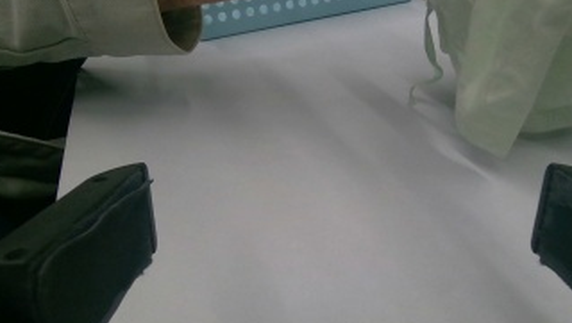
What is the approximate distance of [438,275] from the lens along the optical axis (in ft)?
0.527

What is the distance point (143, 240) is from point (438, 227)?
0.141m

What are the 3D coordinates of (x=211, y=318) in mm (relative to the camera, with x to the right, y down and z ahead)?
(-29, 61, 155)

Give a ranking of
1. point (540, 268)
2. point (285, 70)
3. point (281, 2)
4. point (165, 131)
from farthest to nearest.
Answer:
point (281, 2)
point (285, 70)
point (165, 131)
point (540, 268)

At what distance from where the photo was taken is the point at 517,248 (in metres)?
0.168

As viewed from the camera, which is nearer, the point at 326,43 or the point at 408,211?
the point at 408,211

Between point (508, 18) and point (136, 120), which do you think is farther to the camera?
point (136, 120)

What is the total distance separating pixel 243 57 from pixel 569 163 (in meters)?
0.271

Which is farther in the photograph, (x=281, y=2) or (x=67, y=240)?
(x=281, y=2)

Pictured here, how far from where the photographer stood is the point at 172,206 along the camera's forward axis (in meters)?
0.210

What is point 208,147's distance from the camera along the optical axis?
25.1 centimetres

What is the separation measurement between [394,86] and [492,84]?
113mm

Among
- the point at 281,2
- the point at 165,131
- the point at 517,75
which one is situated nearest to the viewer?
the point at 517,75

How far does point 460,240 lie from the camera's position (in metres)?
0.175

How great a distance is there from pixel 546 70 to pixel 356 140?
109mm

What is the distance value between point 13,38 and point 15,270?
0.266 metres

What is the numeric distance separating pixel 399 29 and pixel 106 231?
39.0 centimetres

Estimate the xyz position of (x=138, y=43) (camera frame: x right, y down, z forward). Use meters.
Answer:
(-0.099, -0.080, 0.265)

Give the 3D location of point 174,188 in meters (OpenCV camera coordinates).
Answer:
(-0.062, 0.015, 0.221)

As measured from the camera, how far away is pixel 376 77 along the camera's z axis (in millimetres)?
312

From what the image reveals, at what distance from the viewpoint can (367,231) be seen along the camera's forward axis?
184 mm

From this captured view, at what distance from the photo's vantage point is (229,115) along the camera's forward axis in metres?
0.282

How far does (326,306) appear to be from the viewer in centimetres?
15.5
